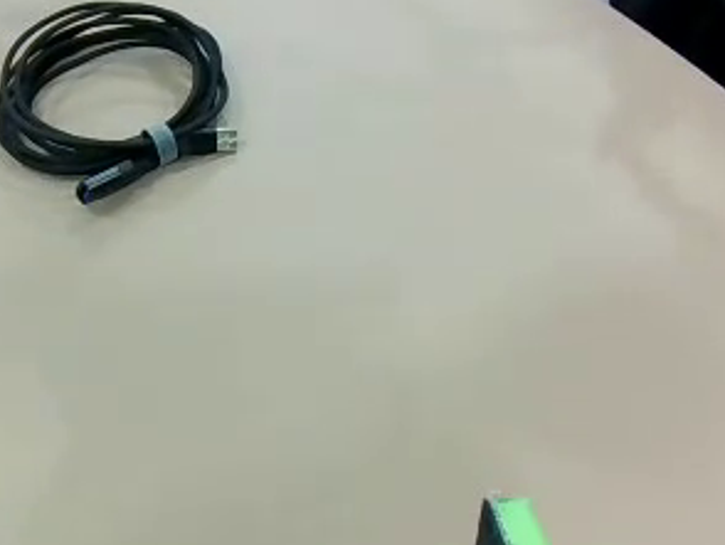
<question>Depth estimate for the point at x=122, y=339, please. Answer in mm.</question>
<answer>396 millimeters</answer>
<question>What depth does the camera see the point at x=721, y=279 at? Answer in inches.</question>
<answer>17.3 inches</answer>
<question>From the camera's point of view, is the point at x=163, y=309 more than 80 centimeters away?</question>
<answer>no</answer>
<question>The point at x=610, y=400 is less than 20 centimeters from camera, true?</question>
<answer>no</answer>
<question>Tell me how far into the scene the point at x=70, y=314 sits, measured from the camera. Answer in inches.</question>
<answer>15.8 inches</answer>
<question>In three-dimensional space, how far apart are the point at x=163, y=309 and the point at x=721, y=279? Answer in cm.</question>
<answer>28.2 centimeters</answer>
